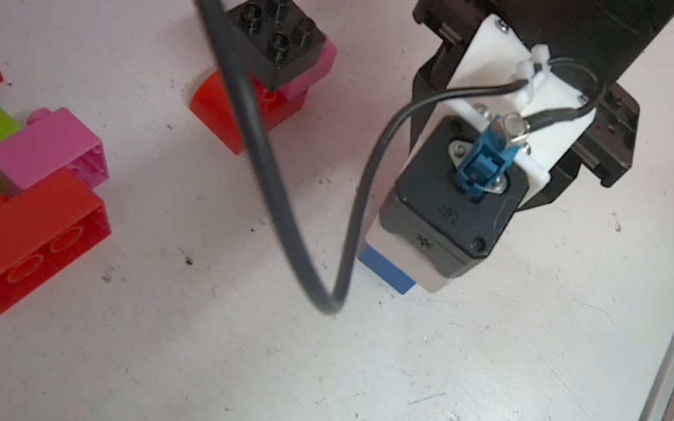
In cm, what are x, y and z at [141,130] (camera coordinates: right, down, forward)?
(-8.7, -3.5, 28.5)

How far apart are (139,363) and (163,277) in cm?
3.6

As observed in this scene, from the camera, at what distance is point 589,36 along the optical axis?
0.177 meters

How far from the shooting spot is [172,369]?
246 mm

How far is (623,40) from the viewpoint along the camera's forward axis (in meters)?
0.173

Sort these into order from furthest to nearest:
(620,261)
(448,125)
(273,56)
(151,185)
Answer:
(620,261), (151,185), (273,56), (448,125)

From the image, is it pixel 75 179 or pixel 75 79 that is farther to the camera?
pixel 75 79

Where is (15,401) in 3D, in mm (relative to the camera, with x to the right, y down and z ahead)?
(-113, 67, 231)

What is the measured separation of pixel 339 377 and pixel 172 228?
10.1 centimetres

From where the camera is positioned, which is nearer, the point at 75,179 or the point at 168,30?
the point at 75,179

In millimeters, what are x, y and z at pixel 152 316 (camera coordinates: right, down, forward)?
(-74, 43, 253)

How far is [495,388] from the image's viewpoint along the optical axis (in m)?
0.275

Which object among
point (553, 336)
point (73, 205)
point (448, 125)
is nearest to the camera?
point (448, 125)

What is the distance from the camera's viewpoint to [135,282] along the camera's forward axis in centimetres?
25.7

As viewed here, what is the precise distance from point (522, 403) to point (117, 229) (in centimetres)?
21.6

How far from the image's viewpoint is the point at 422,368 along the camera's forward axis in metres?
0.270

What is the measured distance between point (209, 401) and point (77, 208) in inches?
3.47

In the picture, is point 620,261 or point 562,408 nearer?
point 562,408

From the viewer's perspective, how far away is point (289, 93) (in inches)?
11.24

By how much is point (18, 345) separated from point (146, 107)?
112 millimetres

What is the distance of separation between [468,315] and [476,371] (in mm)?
30

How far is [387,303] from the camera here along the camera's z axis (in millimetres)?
279

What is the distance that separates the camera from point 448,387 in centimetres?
26.9
